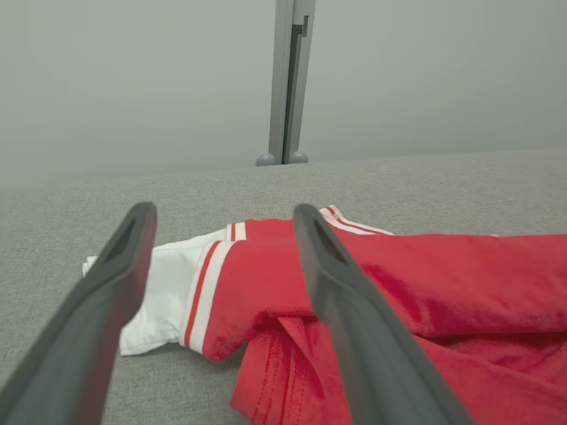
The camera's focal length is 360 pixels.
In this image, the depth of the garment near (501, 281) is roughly 229 millimeters.
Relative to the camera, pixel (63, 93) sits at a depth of 589 millimeters.
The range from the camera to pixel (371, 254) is 229 millimeters.
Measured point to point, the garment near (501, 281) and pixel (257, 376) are 154 millimeters apart.
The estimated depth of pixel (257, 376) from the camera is 179 millimeters.
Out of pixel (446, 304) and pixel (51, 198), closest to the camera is pixel (446, 304).
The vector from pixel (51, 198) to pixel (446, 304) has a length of 397 millimeters.
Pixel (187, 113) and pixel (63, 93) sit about 226 millimeters from each other.
